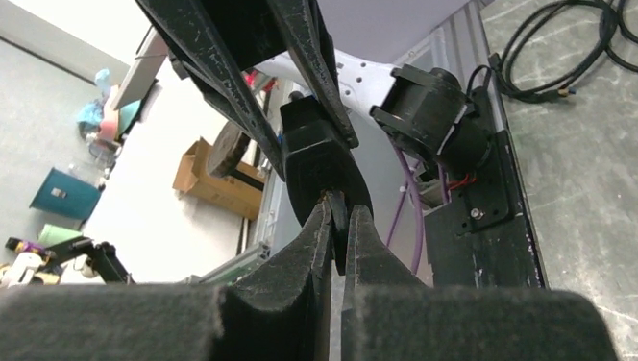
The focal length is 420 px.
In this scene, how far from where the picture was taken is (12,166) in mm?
2567

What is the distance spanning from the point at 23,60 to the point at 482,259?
3.41 metres

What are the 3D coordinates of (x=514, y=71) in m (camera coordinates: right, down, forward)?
(0.249, -0.139, 0.502)

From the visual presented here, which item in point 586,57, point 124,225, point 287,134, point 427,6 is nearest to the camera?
point 287,134

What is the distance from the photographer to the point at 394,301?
0.106ft

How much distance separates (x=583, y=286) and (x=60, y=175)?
2.72 m

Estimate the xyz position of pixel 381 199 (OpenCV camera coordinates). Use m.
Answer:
(0.093, 0.027, 0.607)

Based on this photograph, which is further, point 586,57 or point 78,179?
point 78,179

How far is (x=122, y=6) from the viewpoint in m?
3.25

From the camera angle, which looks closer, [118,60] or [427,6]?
[427,6]

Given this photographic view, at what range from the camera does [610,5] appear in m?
0.41

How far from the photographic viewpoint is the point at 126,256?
8.154ft

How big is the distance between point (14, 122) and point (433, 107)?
3.02 m

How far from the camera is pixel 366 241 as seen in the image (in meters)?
0.10

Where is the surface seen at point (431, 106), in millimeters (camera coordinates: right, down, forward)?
(112, -74, 400)

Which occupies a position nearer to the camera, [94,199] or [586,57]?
[586,57]

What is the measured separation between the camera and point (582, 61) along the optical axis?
1.305 ft

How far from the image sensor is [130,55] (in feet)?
10.25

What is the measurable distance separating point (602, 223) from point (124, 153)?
9.341 ft

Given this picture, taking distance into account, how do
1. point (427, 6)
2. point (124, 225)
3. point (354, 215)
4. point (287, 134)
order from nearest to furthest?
point (354, 215)
point (287, 134)
point (427, 6)
point (124, 225)

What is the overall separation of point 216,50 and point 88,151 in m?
3.09

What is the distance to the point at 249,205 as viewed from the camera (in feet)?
9.45

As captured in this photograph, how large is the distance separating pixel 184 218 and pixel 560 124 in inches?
104.27
